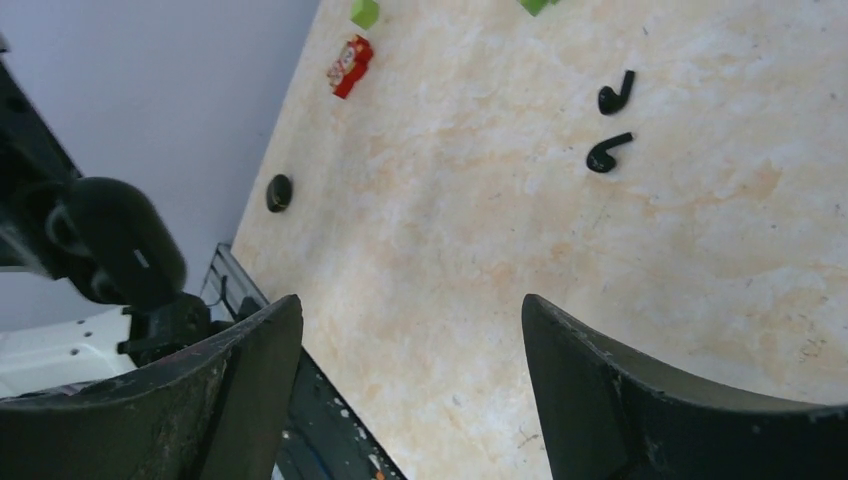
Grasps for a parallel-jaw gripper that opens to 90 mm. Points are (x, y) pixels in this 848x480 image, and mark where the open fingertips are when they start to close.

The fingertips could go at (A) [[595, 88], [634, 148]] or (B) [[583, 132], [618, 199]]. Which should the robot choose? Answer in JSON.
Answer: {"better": "B", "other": "slips"}

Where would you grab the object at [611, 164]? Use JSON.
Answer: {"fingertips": [[584, 147], [628, 176]]}

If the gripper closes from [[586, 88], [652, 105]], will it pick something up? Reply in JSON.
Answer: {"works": true}

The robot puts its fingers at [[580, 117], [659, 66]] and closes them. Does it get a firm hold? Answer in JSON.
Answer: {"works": true}

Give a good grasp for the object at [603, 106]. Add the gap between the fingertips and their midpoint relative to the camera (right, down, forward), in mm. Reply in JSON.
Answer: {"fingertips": [[583, 96], [651, 102]], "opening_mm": 47, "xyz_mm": [123, -92, 277]}

